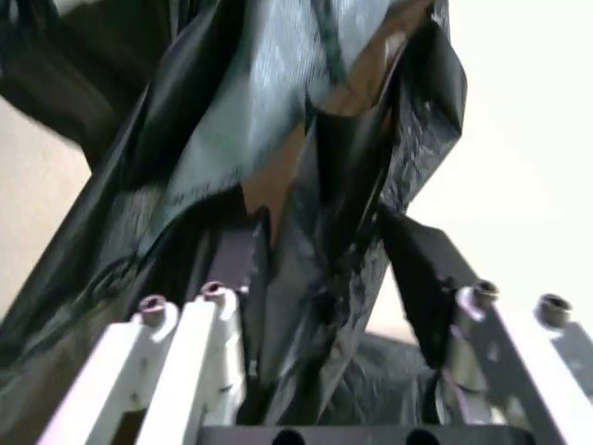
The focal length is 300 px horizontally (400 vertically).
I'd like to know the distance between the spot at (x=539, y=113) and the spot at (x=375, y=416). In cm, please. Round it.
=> 42
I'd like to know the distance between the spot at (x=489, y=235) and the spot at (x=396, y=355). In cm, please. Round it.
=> 19
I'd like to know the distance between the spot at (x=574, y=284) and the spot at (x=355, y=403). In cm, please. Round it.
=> 32
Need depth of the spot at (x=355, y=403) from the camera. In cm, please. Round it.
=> 31
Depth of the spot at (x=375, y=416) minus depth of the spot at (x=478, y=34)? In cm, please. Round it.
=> -17
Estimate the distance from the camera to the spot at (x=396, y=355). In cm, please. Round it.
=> 33
